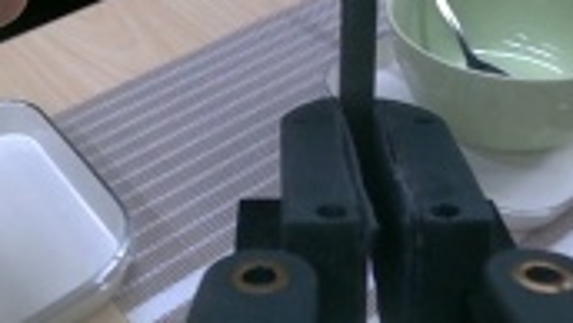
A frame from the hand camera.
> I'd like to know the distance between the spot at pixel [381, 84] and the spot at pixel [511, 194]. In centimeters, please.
10.6 centimeters
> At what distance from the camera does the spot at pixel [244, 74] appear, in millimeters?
429 millimeters
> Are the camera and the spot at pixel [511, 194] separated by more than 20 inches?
nope
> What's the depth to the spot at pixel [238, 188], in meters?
0.360 meters
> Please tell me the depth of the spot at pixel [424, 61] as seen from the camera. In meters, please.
0.312 meters
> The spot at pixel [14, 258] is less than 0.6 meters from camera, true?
yep
